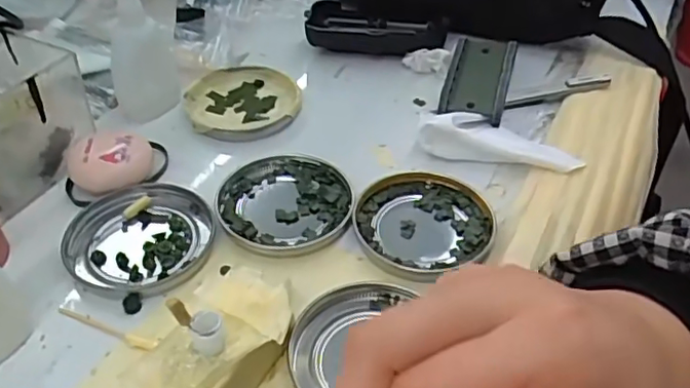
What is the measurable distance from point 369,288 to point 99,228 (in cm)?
16.0

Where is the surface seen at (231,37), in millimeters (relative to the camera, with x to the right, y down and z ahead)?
(-92, -126, 502)

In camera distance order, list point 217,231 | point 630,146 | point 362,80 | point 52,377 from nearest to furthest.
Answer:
1. point 52,377
2. point 217,231
3. point 630,146
4. point 362,80

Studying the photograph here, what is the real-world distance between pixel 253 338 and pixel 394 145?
0.235m

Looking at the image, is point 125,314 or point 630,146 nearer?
point 125,314

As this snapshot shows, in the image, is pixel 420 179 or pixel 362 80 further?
pixel 362 80

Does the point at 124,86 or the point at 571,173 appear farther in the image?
the point at 124,86

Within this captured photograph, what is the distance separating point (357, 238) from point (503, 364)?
195mm

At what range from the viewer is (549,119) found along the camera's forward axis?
1.432ft

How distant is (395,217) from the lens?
1.191 feet

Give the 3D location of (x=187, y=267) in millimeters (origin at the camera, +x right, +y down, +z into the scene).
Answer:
(-84, 39, 332)

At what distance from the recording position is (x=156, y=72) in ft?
1.402

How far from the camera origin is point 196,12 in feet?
1.702

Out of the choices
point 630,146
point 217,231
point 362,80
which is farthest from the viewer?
point 362,80

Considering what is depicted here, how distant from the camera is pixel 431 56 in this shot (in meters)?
0.474

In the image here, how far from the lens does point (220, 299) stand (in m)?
0.280

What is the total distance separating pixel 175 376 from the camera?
0.826 feet

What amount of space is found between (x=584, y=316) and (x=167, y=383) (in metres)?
0.165

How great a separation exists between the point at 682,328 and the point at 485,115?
0.790 ft

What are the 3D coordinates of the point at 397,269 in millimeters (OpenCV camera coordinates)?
(28, 40, 329)

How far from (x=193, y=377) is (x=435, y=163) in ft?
0.715

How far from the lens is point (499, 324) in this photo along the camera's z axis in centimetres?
16.5

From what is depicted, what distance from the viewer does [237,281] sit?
28.8 centimetres
